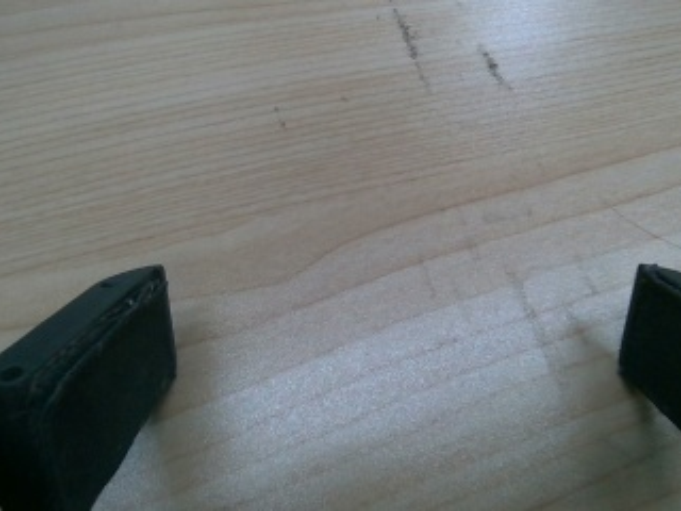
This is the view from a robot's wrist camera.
Prompt: Under 4.1 inches from the camera, the point at (243, 69)?
Response: no

Prompt: Quick one: depth of the point at (224, 184)?
Response: I'd say 4.6 inches.

Prompt: How far is the point at (224, 184) from the point at (94, 345)?
Response: It's about 2.4 inches.

Prompt: Which is closer to where the photo was taken from, the point at (94, 345) or the point at (26, 169)?
Response: That would be the point at (94, 345).

Prompt: Distance of the point at (675, 326) from the lens?
Response: The point at (675, 326) sits about 2.8 inches away.

Prompt: How far away from the viewer does the point at (322, 365) sit?
Response: Close to 3.8 inches.

Prompt: Camera-to-point at (367, 186) range?
Response: I'd say 4.6 inches.

Prompt: Next, the distance between the point at (367, 186) and the point at (322, 365).
Response: Around 1.8 inches, point to point.

